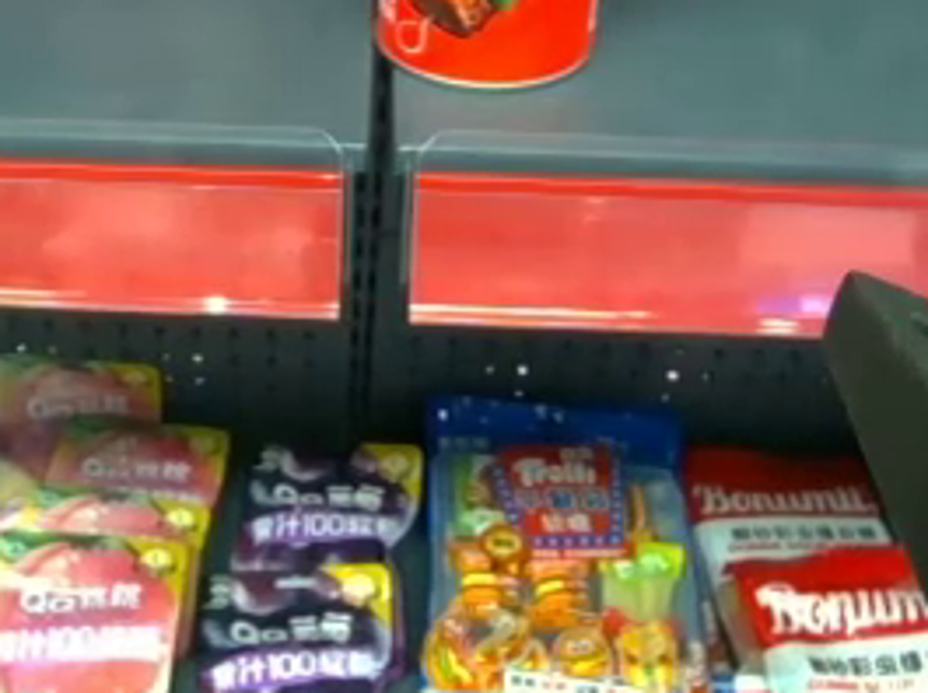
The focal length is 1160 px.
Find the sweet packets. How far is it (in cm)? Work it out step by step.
Location: (316, 631)
Opposite edges: (201, 630), (403, 646)
Span in pixels = sqrt((403 - 201)**2 + (646 - 630)**2) = 203 px
Physical span ~ 11.4 cm
Depth = focal length * physical span / span in pixels = 1160 * 11.4 / 203 = 65.1 cm
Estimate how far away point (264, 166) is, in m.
0.304
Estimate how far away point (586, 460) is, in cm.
71.1
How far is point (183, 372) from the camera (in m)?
0.758
